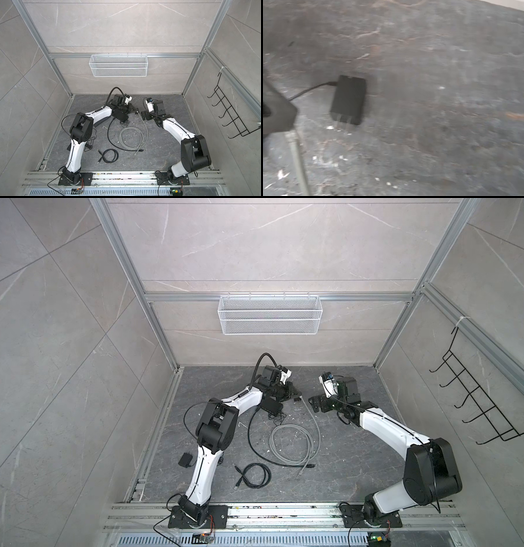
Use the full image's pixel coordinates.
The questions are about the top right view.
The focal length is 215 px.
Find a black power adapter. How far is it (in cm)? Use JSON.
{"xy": [348, 99], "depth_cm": 25.4}
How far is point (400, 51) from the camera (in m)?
0.306
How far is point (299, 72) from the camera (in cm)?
30.4
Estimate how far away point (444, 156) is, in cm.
24.6
